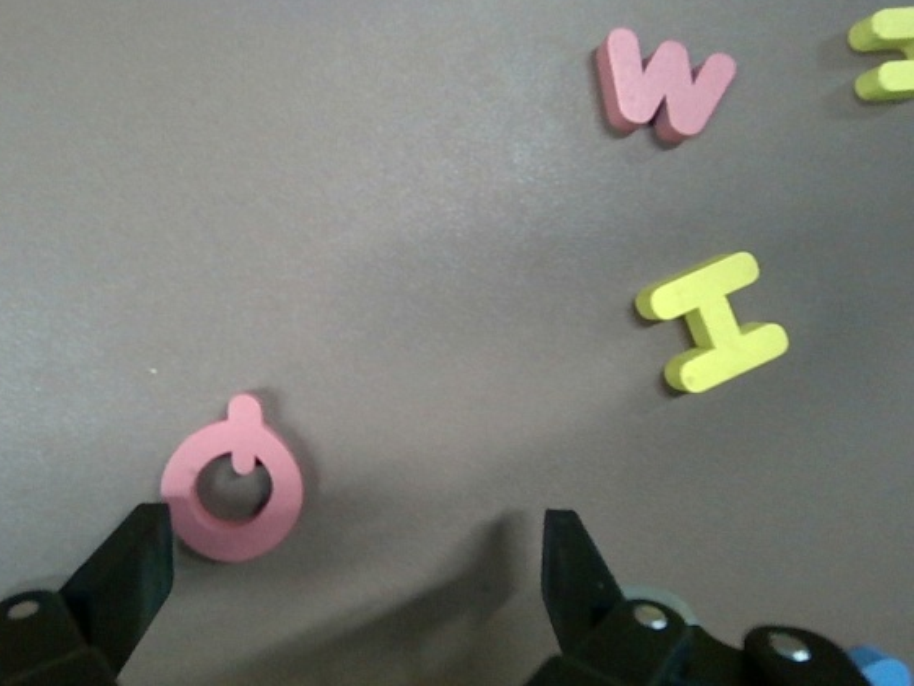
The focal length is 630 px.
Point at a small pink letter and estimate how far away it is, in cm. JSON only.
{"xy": [637, 90], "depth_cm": 16.5}
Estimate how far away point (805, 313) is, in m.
0.175
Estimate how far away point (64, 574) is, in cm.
14.9
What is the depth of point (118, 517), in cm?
15.2
